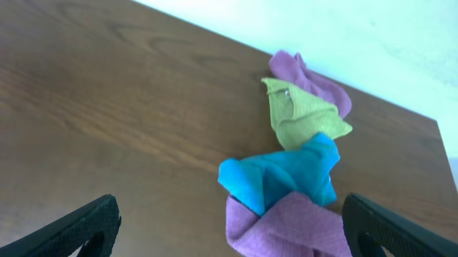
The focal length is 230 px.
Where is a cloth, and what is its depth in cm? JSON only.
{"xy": [288, 68], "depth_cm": 53.2}
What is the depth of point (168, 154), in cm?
40.7
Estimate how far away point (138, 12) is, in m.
0.54
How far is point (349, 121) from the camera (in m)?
0.56
